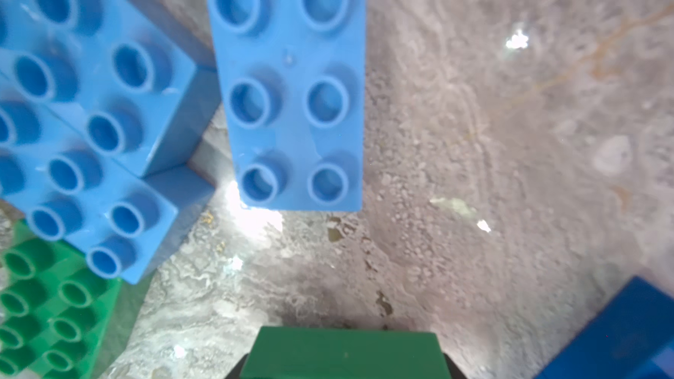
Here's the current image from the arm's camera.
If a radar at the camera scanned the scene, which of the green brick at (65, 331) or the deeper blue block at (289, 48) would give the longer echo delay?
the green brick
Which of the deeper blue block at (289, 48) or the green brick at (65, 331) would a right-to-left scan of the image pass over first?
the deeper blue block
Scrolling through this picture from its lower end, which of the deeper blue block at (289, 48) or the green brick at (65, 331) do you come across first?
the green brick
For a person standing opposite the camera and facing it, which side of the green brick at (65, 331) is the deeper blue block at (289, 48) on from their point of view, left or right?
left
